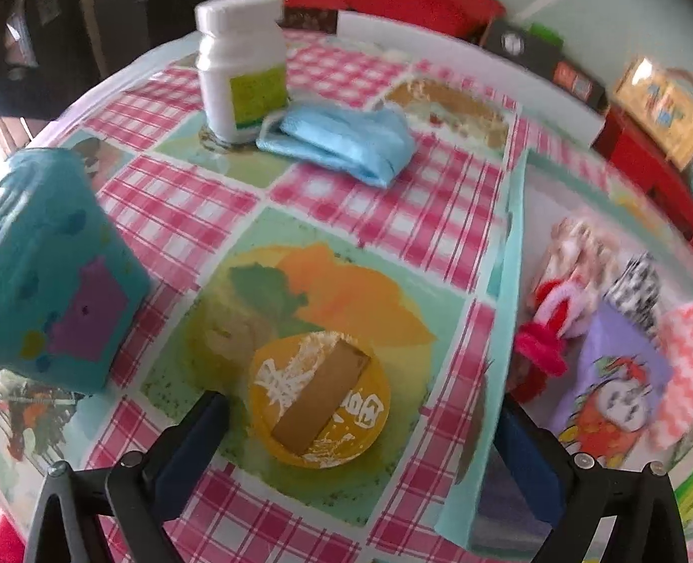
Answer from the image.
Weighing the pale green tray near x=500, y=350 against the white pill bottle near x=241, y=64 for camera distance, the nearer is the pale green tray.
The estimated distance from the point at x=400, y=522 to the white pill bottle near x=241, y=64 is 0.239 meters.
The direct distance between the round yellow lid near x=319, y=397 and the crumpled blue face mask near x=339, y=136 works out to 0.138 meters.
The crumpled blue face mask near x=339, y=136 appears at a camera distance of 0.164 meters.
